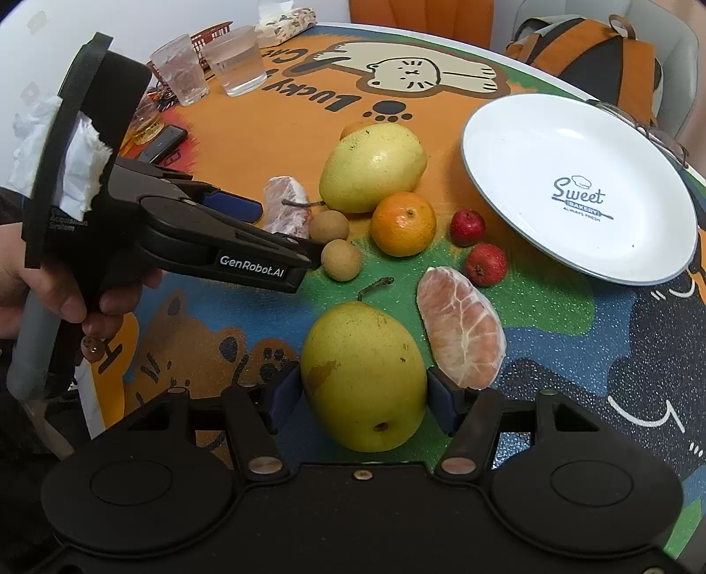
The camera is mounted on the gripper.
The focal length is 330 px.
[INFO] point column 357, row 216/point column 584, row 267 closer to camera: point column 584, row 267
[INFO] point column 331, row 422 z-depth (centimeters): 11.8
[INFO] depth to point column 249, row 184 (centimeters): 29.4
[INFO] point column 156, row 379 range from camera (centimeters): 21.1
